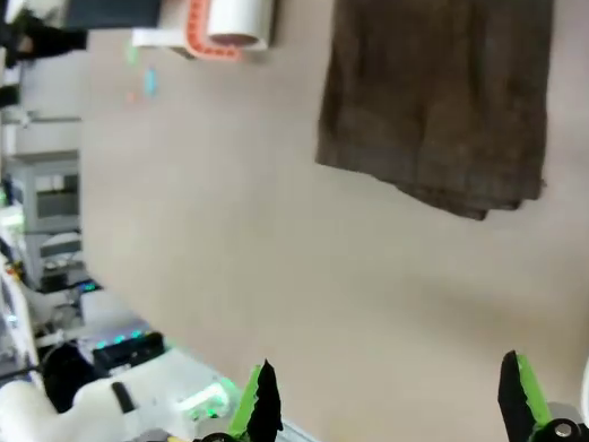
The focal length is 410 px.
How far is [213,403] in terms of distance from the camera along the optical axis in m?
0.643

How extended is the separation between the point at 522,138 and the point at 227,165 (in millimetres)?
265

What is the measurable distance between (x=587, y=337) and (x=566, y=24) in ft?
0.609

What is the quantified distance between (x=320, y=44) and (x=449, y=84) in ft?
0.382

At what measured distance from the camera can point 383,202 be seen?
283mm

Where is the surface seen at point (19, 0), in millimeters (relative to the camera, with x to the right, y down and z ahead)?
(-1017, -837, 1131)

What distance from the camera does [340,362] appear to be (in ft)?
1.061

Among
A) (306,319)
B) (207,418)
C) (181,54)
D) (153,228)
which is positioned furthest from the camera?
(207,418)

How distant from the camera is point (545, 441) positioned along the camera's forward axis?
0.072 metres

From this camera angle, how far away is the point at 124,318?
2030 mm

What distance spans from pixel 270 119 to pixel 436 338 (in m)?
0.221

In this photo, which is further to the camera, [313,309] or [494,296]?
[313,309]

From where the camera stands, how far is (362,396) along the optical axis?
0.312 m

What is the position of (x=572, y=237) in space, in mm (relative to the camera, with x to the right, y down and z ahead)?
(159, 7, 199)

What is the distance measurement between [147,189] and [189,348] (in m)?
0.206

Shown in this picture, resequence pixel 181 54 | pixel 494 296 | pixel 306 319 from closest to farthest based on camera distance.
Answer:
1. pixel 494 296
2. pixel 306 319
3. pixel 181 54

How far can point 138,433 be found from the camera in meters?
0.575

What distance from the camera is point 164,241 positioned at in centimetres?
48.5

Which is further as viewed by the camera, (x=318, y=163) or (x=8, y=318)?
(x=8, y=318)

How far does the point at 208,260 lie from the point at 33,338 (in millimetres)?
1853

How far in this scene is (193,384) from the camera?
2.098 ft

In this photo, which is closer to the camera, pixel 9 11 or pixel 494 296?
pixel 494 296

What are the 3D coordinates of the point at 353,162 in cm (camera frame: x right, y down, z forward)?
(4.0, -4.1, 28.1)
